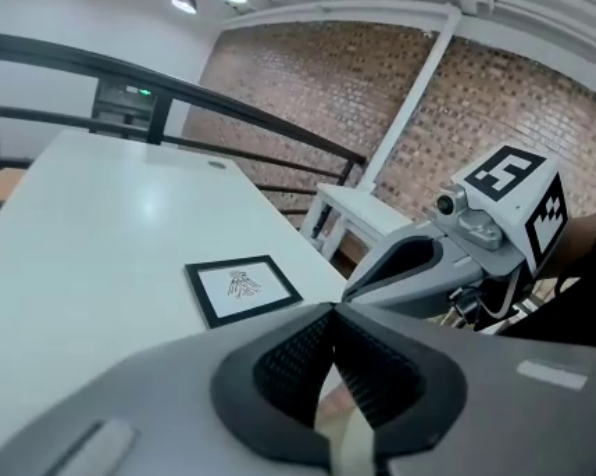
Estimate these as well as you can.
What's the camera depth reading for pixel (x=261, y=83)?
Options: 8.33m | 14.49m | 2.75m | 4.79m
2.75m

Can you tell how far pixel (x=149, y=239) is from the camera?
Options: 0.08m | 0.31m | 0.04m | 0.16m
0.31m

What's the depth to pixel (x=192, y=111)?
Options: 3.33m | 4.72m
4.72m

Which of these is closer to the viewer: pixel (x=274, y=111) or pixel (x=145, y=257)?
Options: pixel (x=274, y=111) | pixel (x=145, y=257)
pixel (x=145, y=257)

